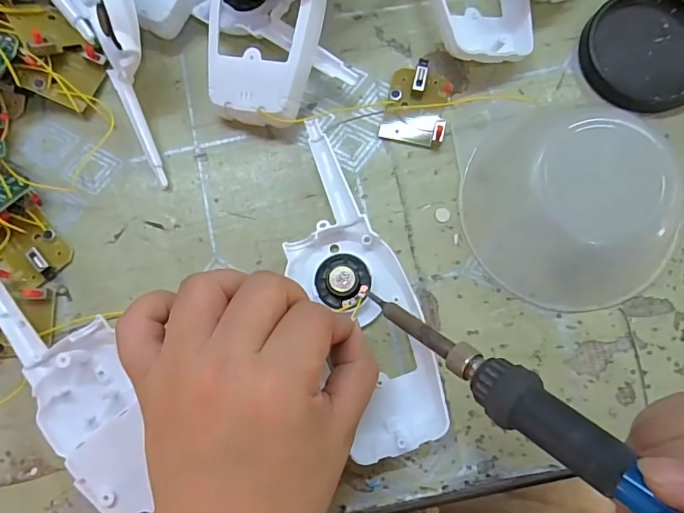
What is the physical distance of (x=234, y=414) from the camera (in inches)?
6.09

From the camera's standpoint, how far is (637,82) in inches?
9.70

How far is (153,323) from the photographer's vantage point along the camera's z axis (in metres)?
0.180

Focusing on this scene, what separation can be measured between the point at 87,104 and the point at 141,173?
0.161 ft

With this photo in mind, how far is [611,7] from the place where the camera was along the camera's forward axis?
9.96 inches

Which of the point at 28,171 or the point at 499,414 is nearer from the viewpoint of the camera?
the point at 499,414

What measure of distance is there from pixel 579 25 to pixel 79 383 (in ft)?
1.086

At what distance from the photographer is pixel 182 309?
17.4 cm

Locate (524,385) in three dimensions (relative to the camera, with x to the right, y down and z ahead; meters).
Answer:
(0.064, 0.045, 0.162)

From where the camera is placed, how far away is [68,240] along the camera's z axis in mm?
253

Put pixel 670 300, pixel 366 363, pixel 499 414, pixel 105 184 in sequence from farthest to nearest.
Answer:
pixel 105 184, pixel 670 300, pixel 366 363, pixel 499 414

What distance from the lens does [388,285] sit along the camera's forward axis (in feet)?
0.781

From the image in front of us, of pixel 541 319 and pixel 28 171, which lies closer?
pixel 541 319

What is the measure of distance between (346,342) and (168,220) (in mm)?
121

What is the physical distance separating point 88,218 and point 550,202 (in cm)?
24.2

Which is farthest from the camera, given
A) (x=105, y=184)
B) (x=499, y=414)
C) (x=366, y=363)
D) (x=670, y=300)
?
(x=105, y=184)

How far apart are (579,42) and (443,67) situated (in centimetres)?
7.7

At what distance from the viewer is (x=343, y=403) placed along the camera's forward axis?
18.8 cm

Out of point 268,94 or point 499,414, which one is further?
point 268,94

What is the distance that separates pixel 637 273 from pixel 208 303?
0.204 metres

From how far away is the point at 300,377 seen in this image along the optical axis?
16.0 centimetres

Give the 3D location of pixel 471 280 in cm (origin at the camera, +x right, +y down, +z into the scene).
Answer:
(6.7, 1.2, 24.0)

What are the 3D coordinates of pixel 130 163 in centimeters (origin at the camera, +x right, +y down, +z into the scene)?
(-11.9, -5.2, 26.0)
